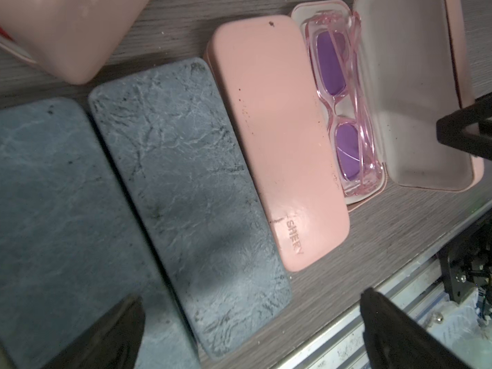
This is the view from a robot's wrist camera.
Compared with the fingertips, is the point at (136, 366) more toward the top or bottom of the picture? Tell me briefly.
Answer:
The point at (136, 366) is closer to the bottom edge than the fingertips.
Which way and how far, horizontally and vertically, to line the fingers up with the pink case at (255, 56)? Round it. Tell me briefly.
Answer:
Just 0 in to the right and 3 in up.
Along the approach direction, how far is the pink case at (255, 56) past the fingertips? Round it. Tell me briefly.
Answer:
4 in or so.
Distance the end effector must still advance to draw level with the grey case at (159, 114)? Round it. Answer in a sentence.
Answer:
I'd say 2 in.
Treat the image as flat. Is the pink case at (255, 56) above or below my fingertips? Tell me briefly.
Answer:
In the image, the pink case at (255, 56) is above the fingertips.
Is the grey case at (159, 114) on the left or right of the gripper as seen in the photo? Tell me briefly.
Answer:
Left, I think.
